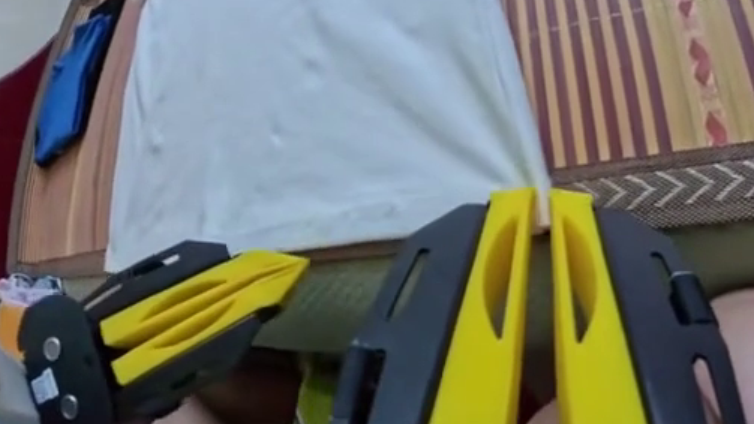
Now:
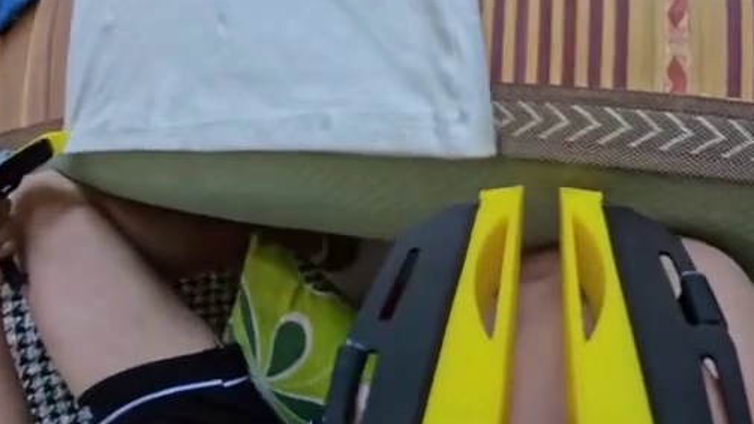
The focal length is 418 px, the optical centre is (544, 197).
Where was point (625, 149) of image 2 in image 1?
[683, 206]
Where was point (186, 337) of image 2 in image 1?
out of view
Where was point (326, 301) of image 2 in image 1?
out of view
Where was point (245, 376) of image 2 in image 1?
out of view
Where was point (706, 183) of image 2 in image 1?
out of view
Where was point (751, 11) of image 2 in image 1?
out of view
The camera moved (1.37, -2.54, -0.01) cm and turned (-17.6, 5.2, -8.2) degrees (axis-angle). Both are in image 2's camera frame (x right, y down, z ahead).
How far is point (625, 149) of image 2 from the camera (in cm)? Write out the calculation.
Match in image 1: (683, 206)
Lens distortion: small
With the camera's turn undone = (683, 206) rotated by (17.6, -5.2, 8.2) degrees = (652, 94)
Shift in y = 94 - 149 = -55 px
Pixels from centre = 94 - 197 = -103 px
Depth = (focal length * move down - pixels from centre * move ahead) / shift = (418 * (-2.54) - (-103) * (-0.01)) / (-55) = (-1061.72 - 1.03) / (-55) = -1062.75 / (-55) = 19.3 cm
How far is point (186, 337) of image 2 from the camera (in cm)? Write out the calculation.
Match in image 1: out of view, so can't triangulate
Estimated depth: about 41.6 cm
